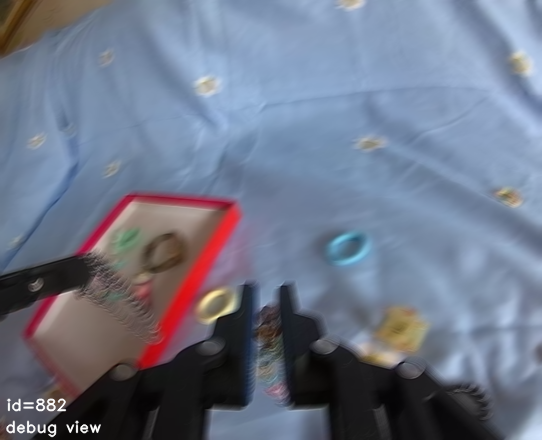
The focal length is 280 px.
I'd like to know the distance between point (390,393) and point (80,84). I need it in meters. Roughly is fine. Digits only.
0.89
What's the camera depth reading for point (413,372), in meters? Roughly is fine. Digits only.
0.06
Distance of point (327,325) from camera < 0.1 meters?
No
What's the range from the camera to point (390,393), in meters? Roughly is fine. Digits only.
0.06
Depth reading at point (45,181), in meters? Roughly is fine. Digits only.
0.62
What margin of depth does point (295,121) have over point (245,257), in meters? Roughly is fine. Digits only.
0.15
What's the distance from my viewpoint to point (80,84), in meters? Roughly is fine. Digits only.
0.60
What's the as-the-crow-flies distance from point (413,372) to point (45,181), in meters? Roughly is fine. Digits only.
0.90
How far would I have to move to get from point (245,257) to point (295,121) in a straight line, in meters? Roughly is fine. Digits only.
0.27
